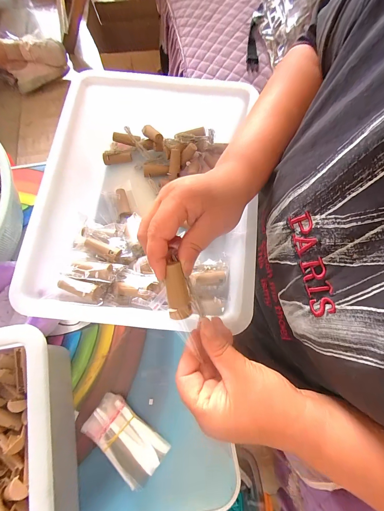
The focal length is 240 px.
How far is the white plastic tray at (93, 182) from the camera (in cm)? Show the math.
Edges: (129, 72), (129, 327)
Actual size ≈ 39.3 cm
Size in the image = 327 - 72 = 255 px
Depth = focal length · actual size / size in the image = 240 · 39.3 / 255 = 37.0 cm
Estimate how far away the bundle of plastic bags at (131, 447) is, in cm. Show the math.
Edges: (94, 410), (155, 471)
Actual size ≈ 11.9 cm
Size in the image = √((155 - 94)² + (471 - 410)²) = 86 px
Depth = focal length · actual size / size in the image = 240 · 11.9 / 86 = 33.2 cm
